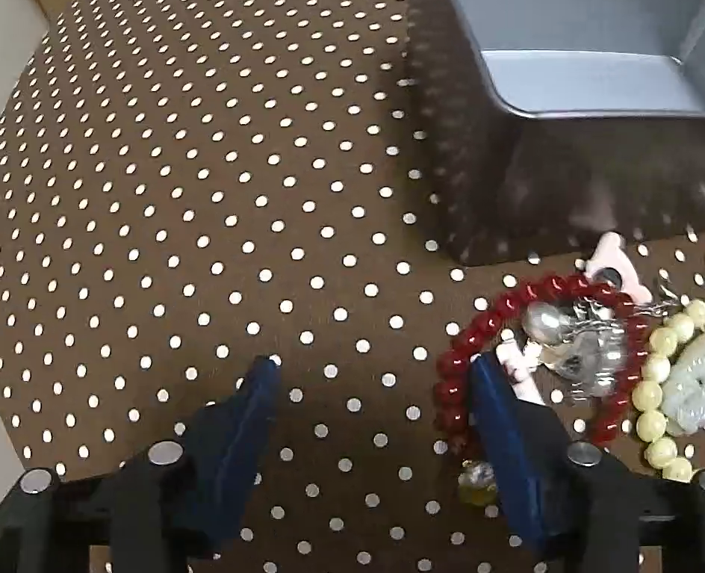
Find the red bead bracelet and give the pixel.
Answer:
(455, 385)

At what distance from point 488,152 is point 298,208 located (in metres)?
0.076

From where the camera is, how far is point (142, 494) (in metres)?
0.067

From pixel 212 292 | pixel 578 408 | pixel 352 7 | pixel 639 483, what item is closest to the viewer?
pixel 639 483

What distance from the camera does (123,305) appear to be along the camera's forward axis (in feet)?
0.470

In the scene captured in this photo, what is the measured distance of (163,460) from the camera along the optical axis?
3.01 inches

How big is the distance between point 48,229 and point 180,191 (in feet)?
0.200

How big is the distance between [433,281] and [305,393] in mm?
51

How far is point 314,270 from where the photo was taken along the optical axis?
14.3 centimetres

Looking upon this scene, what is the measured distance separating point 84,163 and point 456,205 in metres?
0.151

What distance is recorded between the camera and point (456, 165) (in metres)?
0.115

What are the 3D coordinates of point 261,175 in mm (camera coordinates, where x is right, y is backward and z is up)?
(-32, -157, 39)

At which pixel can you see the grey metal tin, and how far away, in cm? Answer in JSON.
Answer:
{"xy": [526, 169], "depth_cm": 9.2}

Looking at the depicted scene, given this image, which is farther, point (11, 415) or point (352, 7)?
point (352, 7)

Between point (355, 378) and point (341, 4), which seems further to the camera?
point (341, 4)

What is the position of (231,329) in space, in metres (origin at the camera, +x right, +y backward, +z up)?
(-0.037, -0.138, -0.014)

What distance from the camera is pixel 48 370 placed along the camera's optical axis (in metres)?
0.136

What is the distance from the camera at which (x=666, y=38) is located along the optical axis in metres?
0.155

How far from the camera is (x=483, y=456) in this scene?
0.120 m
